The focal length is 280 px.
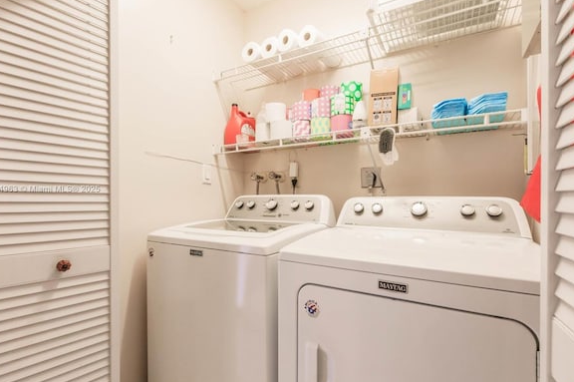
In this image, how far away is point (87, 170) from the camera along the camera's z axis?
1.02 metres

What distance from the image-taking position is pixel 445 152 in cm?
163

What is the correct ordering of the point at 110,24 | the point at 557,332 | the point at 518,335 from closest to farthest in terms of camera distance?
the point at 557,332
the point at 518,335
the point at 110,24

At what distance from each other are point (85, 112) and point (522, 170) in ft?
6.55

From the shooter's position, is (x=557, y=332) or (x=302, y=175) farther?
(x=302, y=175)

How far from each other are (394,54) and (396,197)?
0.94 metres

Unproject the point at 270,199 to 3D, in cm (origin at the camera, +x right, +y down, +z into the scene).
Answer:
(-10, 6, 180)

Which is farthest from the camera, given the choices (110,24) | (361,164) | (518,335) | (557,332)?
(361,164)

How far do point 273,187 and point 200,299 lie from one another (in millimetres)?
1120

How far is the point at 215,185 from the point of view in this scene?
6.64ft

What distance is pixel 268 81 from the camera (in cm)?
219

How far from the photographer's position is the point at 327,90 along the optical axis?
1.82 metres

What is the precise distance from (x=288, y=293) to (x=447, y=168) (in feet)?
4.01

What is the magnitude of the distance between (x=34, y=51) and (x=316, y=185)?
5.13 feet

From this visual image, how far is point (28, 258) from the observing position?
34.6 inches

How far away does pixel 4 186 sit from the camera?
32.7 inches

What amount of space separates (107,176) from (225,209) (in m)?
1.07

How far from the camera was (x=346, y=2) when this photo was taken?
6.21ft

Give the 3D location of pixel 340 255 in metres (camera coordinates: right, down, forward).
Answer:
(0.18, 0.21, 0.93)

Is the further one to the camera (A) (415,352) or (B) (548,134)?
(A) (415,352)

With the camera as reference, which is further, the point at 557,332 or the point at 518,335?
the point at 518,335

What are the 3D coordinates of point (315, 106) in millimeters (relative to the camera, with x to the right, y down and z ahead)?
(181, -537, 1788)

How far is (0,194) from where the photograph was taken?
2.70 feet
